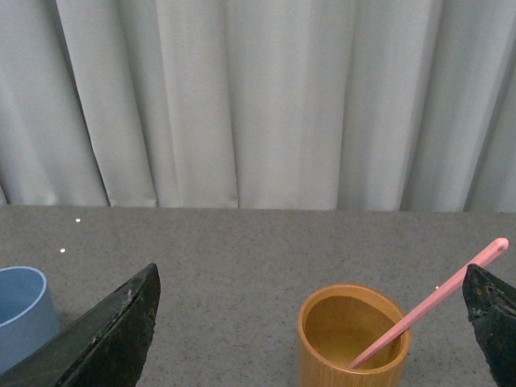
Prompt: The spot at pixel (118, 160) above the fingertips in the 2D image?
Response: Yes.

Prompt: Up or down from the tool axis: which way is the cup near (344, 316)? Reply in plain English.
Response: Go down.

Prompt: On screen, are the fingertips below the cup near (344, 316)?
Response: No.

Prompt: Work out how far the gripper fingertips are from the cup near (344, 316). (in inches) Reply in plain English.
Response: 10 inches away.

